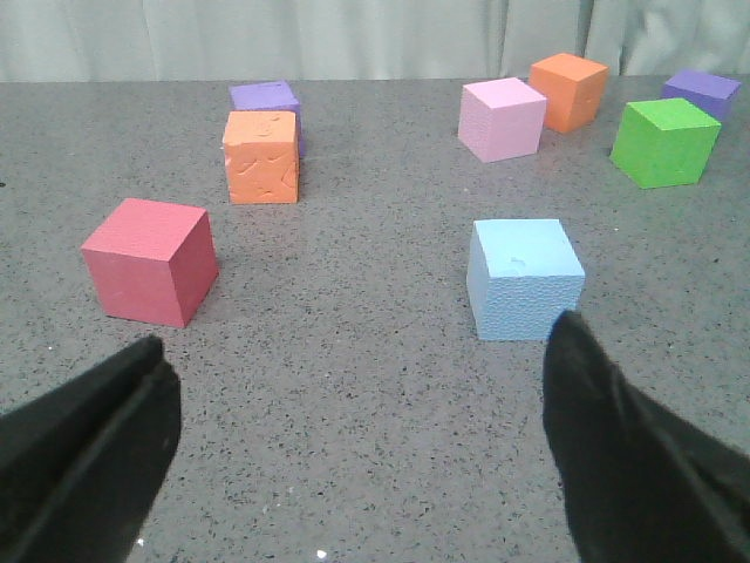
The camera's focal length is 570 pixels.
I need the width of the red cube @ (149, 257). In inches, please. Approximately 3.7 inches.
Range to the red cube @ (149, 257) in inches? I'd estimate 14.3 inches.
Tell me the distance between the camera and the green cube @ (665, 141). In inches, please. 20.3 inches.
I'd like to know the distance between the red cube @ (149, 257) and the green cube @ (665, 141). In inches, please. About 17.4 inches.
